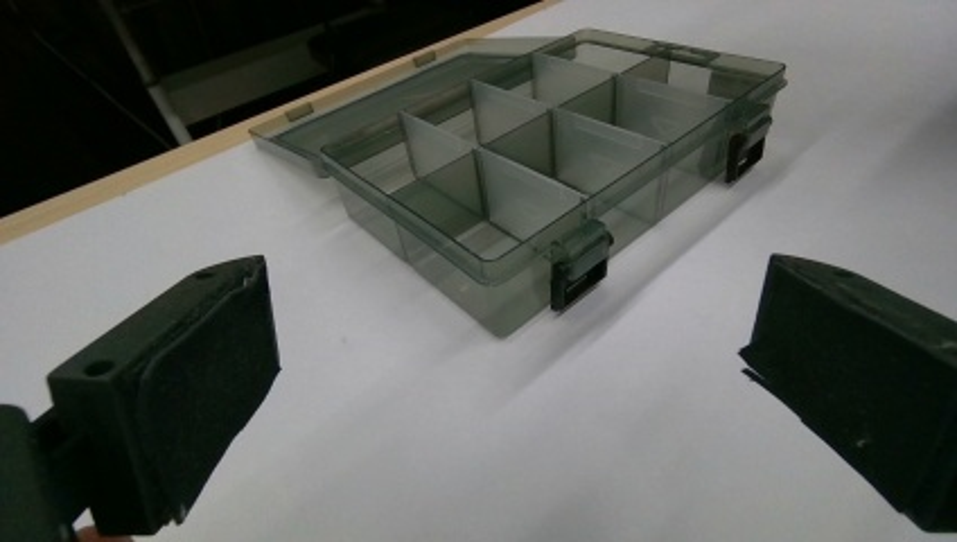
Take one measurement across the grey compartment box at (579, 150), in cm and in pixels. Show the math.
Actual span ≈ 20.9 cm
Endpoints: (373, 233), (782, 70)
Apparent span = √((782 - 373)² + (233 - 70)²) = 440 px
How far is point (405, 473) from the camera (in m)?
0.155
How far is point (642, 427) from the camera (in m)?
0.155
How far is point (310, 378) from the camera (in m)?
0.188
